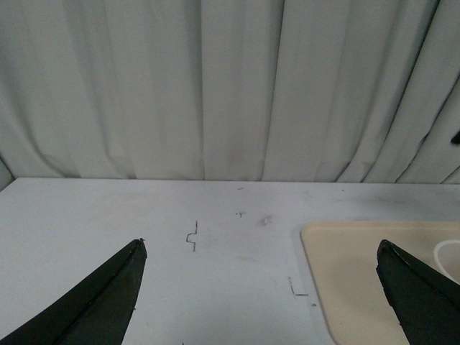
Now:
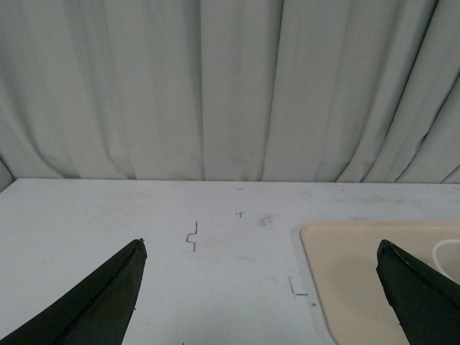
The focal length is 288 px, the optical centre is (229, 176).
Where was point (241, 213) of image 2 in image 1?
[241, 213]
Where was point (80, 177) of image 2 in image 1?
[79, 176]
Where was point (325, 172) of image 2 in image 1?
[326, 172]
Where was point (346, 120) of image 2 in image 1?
[346, 120]
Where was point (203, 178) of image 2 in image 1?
[203, 178]
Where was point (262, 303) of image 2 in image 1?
[262, 303]
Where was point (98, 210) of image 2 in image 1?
[98, 210]
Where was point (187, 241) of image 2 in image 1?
[187, 241]
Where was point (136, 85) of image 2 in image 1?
[136, 85]
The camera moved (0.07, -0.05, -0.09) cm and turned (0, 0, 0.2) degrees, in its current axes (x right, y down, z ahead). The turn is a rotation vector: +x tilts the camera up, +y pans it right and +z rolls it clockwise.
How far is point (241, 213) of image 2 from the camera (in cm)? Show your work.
Match in image 1: (241, 213)
Lens distortion: small
Corrected for the turn = (241, 213) rotated by (0, 0, -0.2) degrees = (241, 213)
Disparity in x = 241 - 241 = 0 px, too small to triangulate
Depth ~ 51.7 cm
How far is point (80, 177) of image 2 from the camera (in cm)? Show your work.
Match in image 1: (79, 176)
Lens distortion: small
Corrected for the turn = (79, 176) rotated by (0, 0, -0.2) degrees = (79, 177)
Disparity in x = 79 - 80 = -1 px, too small to triangulate
Depth ~ 61.2 cm
